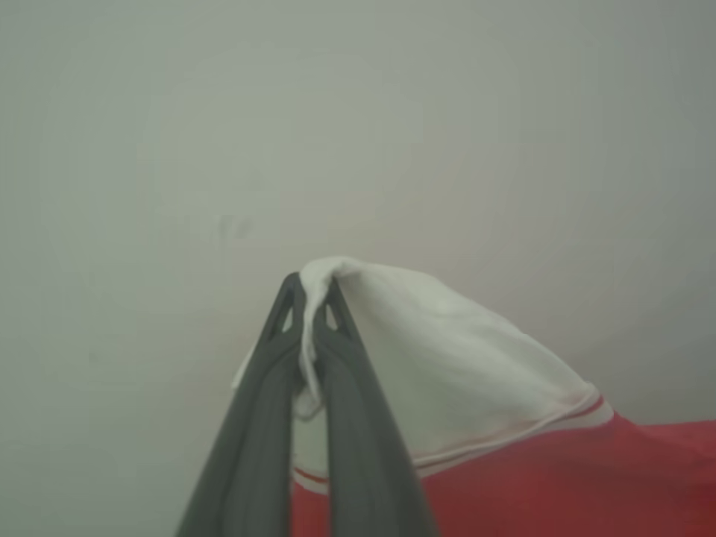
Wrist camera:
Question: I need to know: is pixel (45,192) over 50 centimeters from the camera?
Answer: no

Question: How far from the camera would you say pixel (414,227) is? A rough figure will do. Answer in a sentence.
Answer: The depth is 27 centimeters.

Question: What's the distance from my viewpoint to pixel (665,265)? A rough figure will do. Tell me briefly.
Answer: Estimated at 33 centimeters.

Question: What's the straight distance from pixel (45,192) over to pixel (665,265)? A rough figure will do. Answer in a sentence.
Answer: The distance is about 48 centimeters.

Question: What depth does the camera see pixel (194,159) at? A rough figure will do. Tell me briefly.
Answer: 23 centimeters or so.

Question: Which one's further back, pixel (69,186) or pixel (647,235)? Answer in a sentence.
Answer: I think pixel (647,235).

